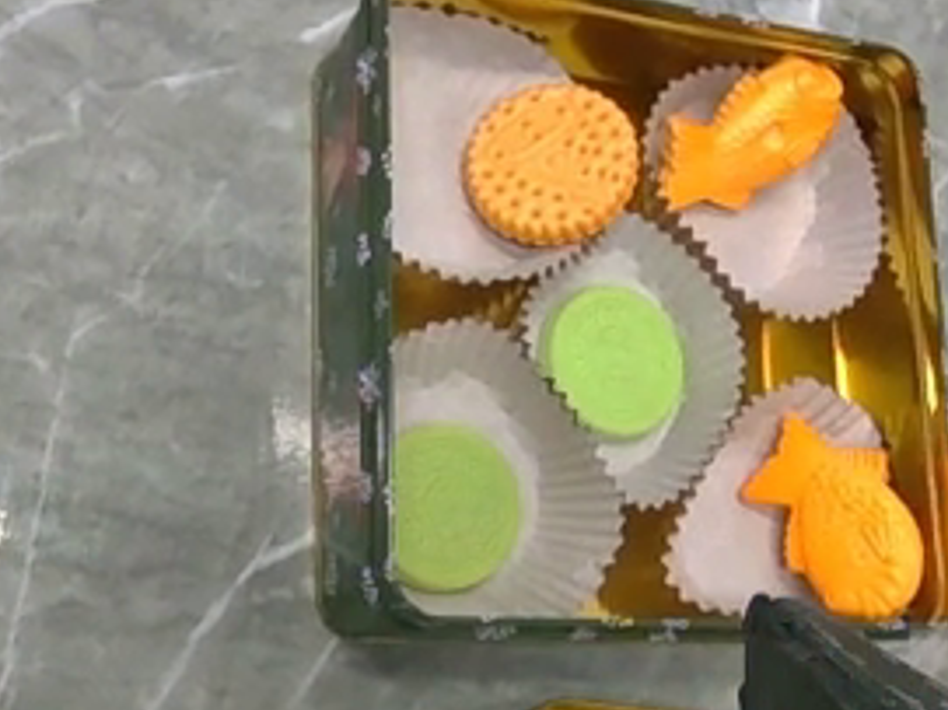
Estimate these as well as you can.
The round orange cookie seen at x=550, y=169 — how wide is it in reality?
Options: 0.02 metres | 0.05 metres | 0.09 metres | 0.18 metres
0.05 metres
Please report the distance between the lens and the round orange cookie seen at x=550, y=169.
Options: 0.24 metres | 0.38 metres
0.38 metres
